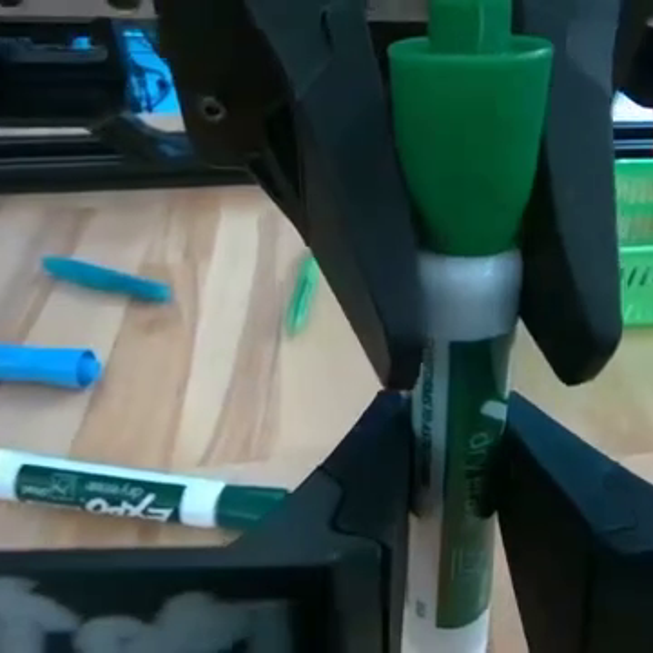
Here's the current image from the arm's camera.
[request] Suppose the green marker at pixel (472, 71) gets bumped leftward in the photo. Does that move it toward the centre?
[reply] yes
[request] Trimming one side off the image so that the green marker at pixel (472, 71) stays in, which side goes, the left or right?
[reply] left
